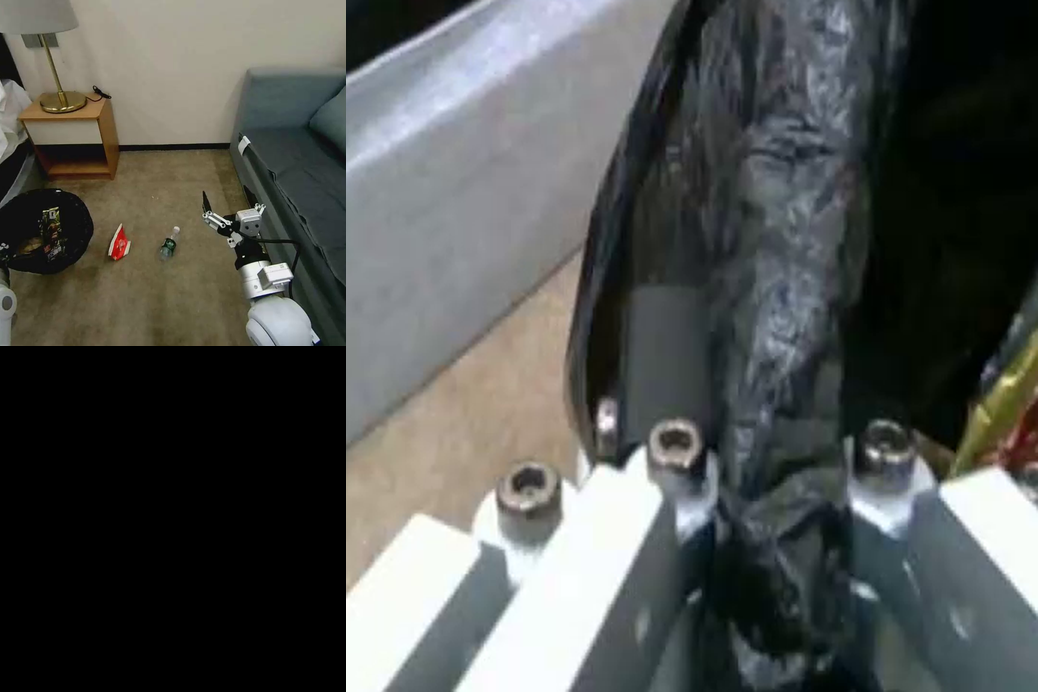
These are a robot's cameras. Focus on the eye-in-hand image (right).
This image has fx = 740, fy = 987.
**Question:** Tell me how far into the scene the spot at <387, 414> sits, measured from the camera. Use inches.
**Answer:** 19.9 in

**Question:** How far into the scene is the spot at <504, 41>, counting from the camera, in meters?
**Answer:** 0.429 m

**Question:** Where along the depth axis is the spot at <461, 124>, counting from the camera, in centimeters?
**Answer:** 41.7 cm

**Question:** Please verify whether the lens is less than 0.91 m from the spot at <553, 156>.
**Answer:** yes

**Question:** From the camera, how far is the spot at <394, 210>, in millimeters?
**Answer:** 412 mm

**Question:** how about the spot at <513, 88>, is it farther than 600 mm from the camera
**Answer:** no

